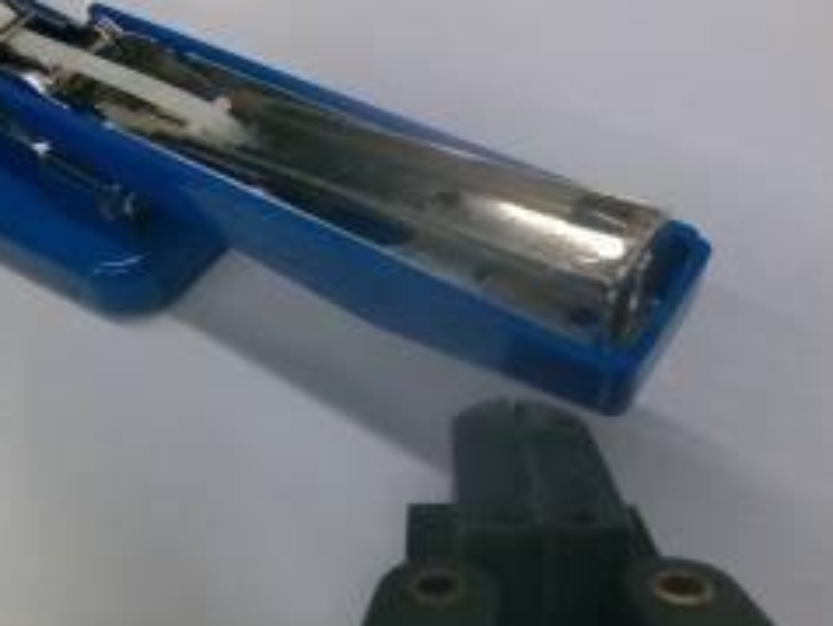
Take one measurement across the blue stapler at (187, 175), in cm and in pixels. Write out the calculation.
Real span ≈ 4.6 cm
Edges: (138, 313), (232, 53)
Span in the image = √((232 − 138)² + (313 − 53)²) = 276 px
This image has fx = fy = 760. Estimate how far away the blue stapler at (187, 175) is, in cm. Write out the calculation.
Distance = focal length × real span / span in the image = 760 × 4.6 / 276 = 12.7 cm
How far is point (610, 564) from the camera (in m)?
0.07
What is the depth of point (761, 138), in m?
0.15
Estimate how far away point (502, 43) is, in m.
0.17
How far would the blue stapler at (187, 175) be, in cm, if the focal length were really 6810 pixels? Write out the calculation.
Distance = focal length × real span / span in the image = 6810 × 4.6 / 276 = 113.5 cm
